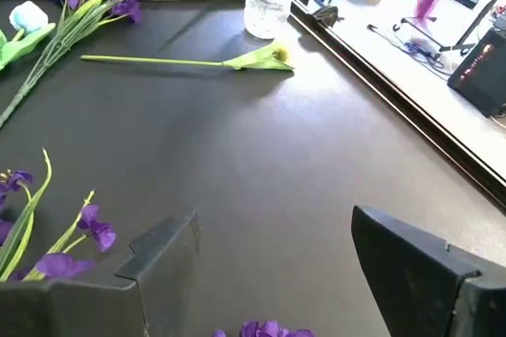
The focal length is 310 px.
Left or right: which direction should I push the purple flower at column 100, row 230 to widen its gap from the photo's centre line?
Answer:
Left.
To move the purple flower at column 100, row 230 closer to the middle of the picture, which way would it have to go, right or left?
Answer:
Right.
